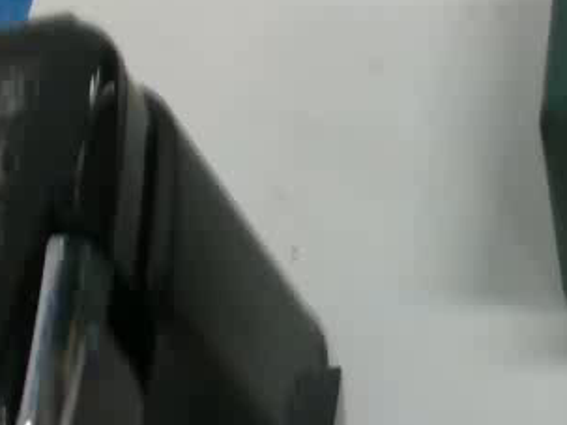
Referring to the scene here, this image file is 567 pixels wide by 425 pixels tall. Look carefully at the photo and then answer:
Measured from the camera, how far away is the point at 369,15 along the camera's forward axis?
2.350 feet

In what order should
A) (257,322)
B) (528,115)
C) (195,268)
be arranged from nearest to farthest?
(195,268), (257,322), (528,115)

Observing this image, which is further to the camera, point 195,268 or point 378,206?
point 378,206

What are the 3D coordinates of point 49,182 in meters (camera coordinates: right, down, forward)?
(-0.066, -0.008, 0.332)

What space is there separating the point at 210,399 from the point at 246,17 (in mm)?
384

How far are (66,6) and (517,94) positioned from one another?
0.331m

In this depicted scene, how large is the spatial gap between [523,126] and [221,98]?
191 mm

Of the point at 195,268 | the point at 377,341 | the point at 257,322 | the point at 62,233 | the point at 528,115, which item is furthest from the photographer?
the point at 528,115

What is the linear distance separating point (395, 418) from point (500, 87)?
0.215 m

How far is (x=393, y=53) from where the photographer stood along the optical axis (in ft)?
2.272

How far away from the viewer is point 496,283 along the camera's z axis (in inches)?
22.74

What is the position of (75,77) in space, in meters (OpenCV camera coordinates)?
(-0.063, -0.041, 0.360)

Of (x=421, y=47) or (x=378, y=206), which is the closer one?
(x=378, y=206)

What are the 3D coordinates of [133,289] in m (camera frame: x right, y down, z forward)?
(-0.046, 0.024, 0.357)

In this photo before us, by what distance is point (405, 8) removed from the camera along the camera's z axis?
71.2cm

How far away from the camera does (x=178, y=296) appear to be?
392 mm

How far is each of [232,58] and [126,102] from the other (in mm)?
349

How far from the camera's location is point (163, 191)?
40.3cm

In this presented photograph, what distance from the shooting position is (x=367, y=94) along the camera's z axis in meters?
0.679

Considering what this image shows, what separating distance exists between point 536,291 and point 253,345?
0.584 ft

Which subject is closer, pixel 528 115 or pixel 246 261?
pixel 246 261

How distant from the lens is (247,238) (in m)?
0.498

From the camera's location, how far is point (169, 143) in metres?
0.422
